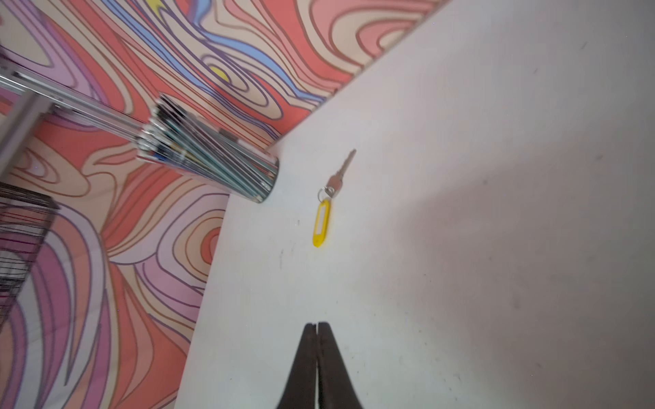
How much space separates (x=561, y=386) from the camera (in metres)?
0.093

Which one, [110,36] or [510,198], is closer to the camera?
[510,198]

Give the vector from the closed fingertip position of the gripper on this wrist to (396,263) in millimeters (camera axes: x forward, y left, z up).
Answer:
(72, -61, 10)

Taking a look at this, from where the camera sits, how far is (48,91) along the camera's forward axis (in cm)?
42.6

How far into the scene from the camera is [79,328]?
1.370 ft

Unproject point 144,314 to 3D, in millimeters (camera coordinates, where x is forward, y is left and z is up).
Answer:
(477, 353, -216)

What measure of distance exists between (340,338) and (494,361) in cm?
10.4

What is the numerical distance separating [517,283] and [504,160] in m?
0.065

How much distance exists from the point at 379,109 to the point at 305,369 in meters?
0.226

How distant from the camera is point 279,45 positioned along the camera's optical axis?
0.309 meters

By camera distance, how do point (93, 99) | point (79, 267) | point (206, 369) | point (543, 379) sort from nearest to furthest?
point (543, 379)
point (206, 369)
point (79, 267)
point (93, 99)

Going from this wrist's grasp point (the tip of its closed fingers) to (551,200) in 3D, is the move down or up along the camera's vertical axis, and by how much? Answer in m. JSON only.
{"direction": "up", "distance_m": 0.052}

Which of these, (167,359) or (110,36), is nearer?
(110,36)

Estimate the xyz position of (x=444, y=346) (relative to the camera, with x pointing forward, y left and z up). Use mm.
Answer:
(128, -73, -75)

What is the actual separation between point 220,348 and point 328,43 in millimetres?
439

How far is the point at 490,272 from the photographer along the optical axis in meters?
0.122

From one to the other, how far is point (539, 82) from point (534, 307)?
0.382ft

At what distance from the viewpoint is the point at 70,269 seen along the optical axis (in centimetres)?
42.3

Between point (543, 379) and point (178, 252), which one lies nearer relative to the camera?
point (543, 379)

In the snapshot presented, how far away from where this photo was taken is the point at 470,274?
12.8cm

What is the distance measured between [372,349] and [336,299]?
48mm

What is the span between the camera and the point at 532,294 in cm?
10.7

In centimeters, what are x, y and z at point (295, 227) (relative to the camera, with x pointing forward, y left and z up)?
(29.1, 2.4, -2.9)

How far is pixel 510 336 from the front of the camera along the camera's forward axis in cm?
10.9

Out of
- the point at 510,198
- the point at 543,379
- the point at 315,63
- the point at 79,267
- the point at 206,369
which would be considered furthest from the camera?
the point at 79,267

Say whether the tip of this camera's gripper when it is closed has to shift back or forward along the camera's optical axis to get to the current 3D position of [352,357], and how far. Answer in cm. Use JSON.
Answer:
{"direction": "forward", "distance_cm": 7.6}

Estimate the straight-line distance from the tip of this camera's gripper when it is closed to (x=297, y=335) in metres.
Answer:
0.150
